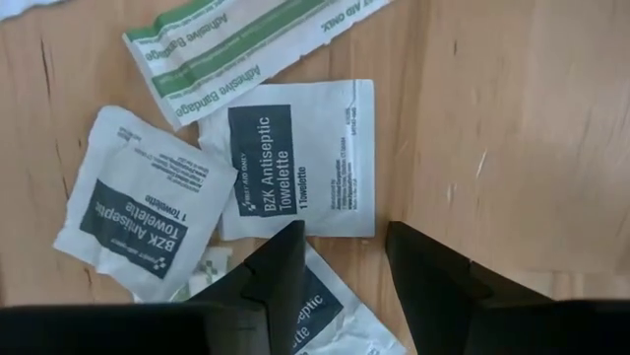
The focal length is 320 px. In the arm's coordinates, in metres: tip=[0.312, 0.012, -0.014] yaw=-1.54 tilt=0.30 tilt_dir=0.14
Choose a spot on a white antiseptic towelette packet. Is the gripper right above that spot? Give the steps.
White antiseptic towelette packet: pixel (294, 157)
Where the gripper would land: (350, 234)
Gap right in the picture ~ -0.018 m
Gap up in the picture ~ 0.027 m
Picture right, in the arm's axes = (cos(yaw), sin(yaw)) = (cos(-1.54), sin(-1.54)) = (0.031, -1.000)
Picture up, in the arm's axes = (-sin(yaw), cos(yaw)) = (1.000, 0.031)
Move = gap right * picture right + gap up * picture up = -0.018 * (0.031, -1.000) + 0.027 * (1.000, 0.031) = (0.026, 0.019) m
New position = tip + move = (0.312, 0.012) + (0.026, 0.019) = (0.338, 0.031) m
Length of the move = sqrt(0.026**2 + 0.019**2) = 0.032 m
Lined up (within 0.02 m)? 0.032 >= 0.02, so no
